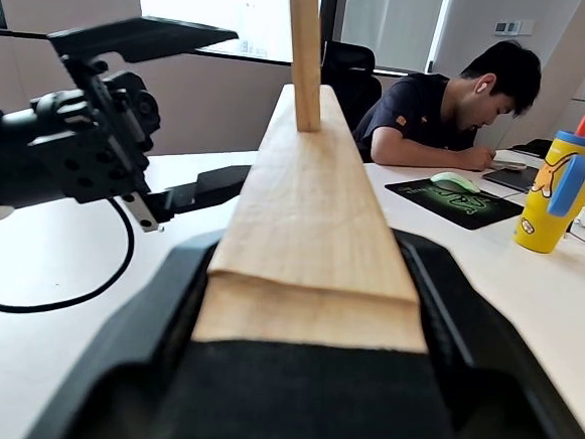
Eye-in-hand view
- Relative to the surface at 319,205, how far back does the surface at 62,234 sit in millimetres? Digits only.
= 350
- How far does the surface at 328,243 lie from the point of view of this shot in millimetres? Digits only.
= 75
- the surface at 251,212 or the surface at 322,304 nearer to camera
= surface at 322,304
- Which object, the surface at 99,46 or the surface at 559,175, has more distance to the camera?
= surface at 559,175
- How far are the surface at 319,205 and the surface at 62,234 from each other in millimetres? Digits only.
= 481
